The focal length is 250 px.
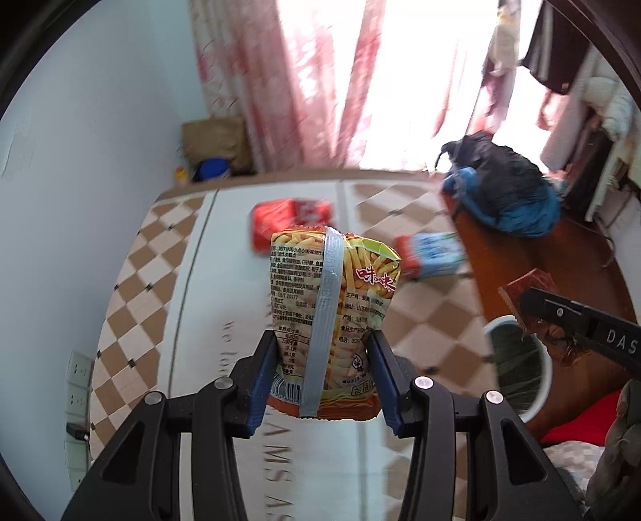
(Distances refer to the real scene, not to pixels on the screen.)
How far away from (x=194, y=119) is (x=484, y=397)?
1.261m

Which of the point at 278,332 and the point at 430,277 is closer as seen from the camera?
the point at 278,332

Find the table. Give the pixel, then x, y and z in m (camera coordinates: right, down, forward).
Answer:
(160, 289), at (-0.242, 0.026, 0.308)

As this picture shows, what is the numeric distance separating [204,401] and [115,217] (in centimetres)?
82.8

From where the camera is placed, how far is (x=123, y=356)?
0.250 meters

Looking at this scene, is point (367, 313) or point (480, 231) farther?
point (480, 231)

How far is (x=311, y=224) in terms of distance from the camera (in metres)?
0.294

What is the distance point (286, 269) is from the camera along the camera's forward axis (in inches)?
4.40

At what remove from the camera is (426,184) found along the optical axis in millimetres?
415

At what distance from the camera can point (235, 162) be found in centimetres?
99.6

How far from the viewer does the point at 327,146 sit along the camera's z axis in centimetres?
89.4

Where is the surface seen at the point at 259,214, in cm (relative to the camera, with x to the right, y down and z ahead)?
(-7.8, -7.1, 29.5)

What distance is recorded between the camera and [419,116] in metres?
0.829

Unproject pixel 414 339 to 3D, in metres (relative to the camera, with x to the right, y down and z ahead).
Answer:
(0.107, 0.079, 0.265)

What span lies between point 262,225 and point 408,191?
265 mm

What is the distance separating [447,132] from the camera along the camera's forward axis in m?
0.890

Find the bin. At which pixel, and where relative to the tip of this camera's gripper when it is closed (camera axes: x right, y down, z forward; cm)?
[517, 360], offset (52.0, 20.4, 34.0)

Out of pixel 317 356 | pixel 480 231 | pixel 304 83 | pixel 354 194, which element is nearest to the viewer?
pixel 317 356

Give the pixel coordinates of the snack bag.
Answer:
(334, 316)

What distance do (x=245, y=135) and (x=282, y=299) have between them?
103.9 cm
